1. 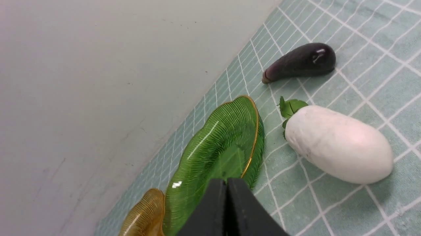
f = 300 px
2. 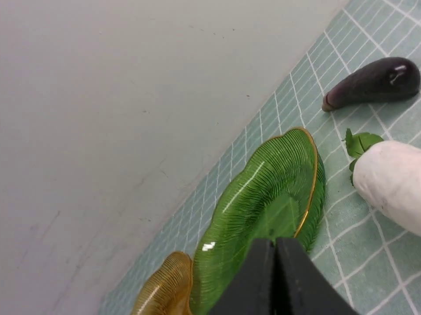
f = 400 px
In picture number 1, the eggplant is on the right.
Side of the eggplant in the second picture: right.
